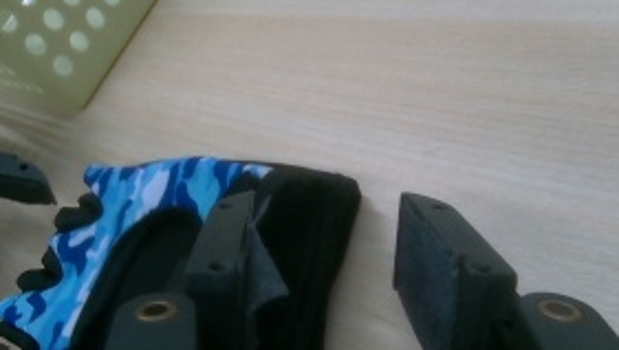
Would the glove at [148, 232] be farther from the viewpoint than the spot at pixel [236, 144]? no
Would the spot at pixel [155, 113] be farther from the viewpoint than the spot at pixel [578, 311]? yes
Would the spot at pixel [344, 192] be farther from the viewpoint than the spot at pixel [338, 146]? no
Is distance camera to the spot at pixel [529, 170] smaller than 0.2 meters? yes
